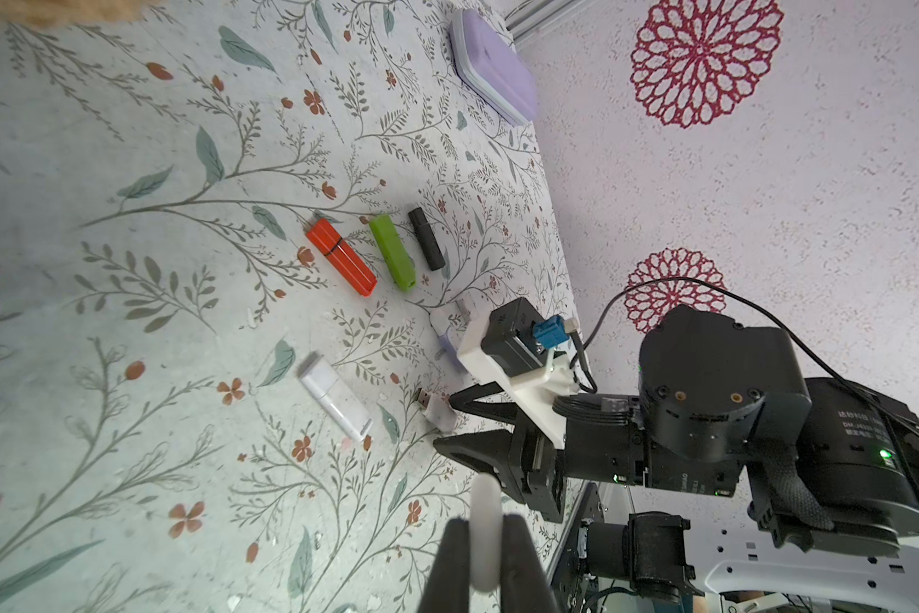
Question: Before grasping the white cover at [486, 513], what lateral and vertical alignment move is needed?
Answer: Left: 0.2 centimeters / up: 1.2 centimeters

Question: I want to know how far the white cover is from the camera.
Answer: 8.7 centimeters

